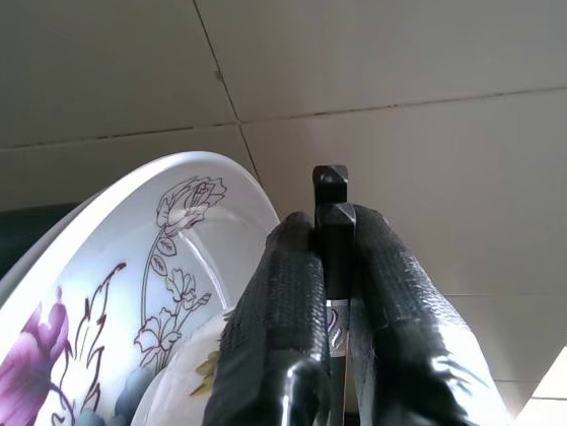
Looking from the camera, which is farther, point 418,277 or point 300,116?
point 300,116

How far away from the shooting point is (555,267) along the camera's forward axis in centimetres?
34.4

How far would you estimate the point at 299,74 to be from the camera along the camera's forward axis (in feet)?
0.757

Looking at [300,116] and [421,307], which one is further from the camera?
[300,116]

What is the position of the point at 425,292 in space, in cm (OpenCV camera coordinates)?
(2.3, 1.3, 6.6)

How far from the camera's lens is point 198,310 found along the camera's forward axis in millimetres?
225

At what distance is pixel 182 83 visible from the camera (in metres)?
0.245

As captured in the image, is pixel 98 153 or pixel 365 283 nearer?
pixel 365 283

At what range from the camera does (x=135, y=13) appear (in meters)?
0.214

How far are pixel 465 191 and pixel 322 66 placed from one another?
139 millimetres

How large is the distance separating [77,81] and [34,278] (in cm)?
19.5

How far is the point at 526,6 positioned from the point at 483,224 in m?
0.169

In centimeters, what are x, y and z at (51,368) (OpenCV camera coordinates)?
(-7.1, 4.7, 12.8)

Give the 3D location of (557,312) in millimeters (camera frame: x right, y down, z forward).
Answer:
(270, 98, 404)

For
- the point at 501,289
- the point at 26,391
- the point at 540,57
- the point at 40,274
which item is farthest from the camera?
the point at 501,289

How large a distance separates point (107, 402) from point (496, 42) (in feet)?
0.774

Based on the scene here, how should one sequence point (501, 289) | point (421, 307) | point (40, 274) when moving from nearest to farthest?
point (421, 307), point (40, 274), point (501, 289)

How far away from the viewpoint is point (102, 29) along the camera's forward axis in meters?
0.222

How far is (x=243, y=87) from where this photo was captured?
243 millimetres

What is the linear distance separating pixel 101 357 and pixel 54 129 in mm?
195

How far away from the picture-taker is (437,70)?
0.217 m

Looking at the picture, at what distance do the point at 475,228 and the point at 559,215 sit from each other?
0.187 feet

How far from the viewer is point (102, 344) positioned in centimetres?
15.3
